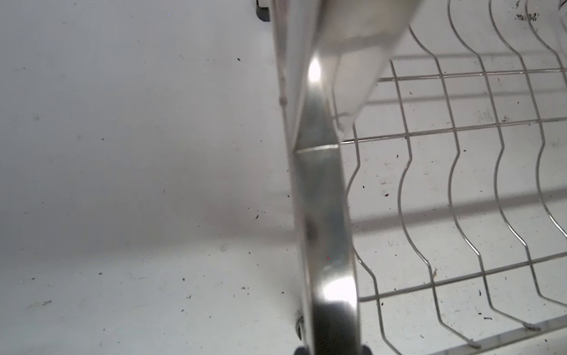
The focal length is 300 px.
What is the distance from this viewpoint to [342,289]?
0.07m

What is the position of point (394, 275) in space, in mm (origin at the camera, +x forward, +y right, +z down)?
(208, 81, 66)

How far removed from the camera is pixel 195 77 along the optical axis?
23.9 centimetres

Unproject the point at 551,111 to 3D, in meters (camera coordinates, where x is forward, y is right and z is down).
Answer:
(0.237, 0.240, -0.056)

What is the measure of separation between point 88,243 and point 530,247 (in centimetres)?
31.7

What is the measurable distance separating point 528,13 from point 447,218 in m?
0.22

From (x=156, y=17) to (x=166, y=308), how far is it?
0.20m

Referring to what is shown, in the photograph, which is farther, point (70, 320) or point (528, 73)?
point (528, 73)

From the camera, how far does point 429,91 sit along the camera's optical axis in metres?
0.23

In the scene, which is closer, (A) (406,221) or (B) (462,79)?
(A) (406,221)

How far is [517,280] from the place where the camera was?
0.682ft

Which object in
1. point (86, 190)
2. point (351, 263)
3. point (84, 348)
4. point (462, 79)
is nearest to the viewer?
point (351, 263)

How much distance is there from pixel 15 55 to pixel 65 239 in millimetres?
123

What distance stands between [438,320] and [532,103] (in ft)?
0.64

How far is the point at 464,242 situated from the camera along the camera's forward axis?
0.21m

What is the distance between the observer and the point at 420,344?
199 millimetres

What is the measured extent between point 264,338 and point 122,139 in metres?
0.16

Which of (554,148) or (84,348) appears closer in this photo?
(84,348)

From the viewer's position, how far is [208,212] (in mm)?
217

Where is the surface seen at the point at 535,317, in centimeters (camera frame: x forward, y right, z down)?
(20.4, 19.6, 10.1)

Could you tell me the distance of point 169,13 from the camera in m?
0.25

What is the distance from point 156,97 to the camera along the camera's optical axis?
0.23 meters

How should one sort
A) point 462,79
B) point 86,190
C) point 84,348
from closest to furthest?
1. point 84,348
2. point 86,190
3. point 462,79
